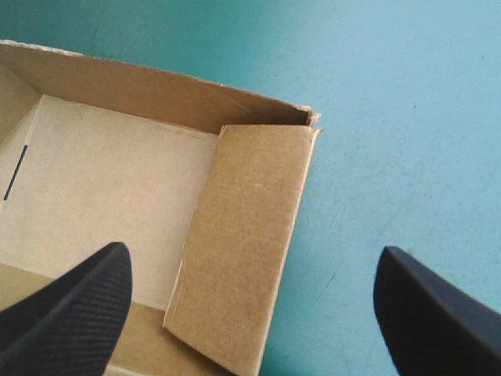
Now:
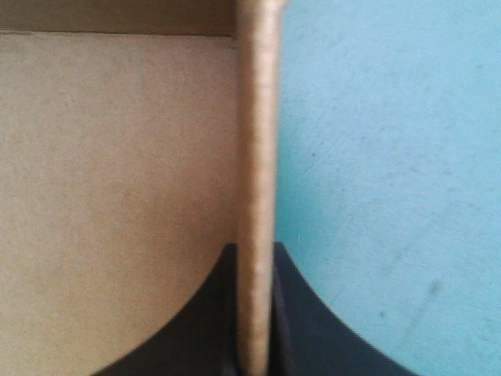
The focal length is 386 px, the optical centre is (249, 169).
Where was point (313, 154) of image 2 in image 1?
[313, 165]
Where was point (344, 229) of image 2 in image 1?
[340, 216]
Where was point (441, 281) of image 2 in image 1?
[413, 249]
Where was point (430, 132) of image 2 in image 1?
[389, 147]
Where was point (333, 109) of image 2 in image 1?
[324, 136]
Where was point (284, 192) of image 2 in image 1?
hidden
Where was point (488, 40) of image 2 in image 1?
[418, 89]
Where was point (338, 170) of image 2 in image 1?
[332, 175]
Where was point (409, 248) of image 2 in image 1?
[386, 227]
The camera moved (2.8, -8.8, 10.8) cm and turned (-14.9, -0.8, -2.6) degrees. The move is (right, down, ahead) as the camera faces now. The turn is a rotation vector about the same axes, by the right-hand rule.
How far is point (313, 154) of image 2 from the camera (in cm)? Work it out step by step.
Same point in image 1: (313, 165)
Lens distortion: small
Corrected for the turn = (313, 165) rotated by (14.9, 0.8, 2.6) degrees = (324, 65)
Disparity in y = 65 − 154 = -89 px
Pixels from centre = 65 − 169 = -104 px
Depth = (focal length × move down − pixels from centre × move ahead) / disparity = (386 × (-8.8) − (-104) × 10.8) / (-89) = (-3396.8 − (-1123.2)) / (-89) = -2273.6 / (-89) = 25.5 cm
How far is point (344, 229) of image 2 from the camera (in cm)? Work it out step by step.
Same point in image 1: (340, 216)
Lens distortion: small
Corrected for the turn = (340, 216) rotated by (14.9, 0.8, 2.6) degrees = (346, 119)
Disparity in y = 119 − 229 = -110 px
Pixels from centre = 119 − 169 = -50 px
Depth = (focal length × move down − pixels from centre × move ahead) / disparity = (386 × (-8.8) − (-50) × 10.8) / (-110) = (-3396.8 − (-540)) / (-110) = -2856.8 / (-110) = 26.0 cm
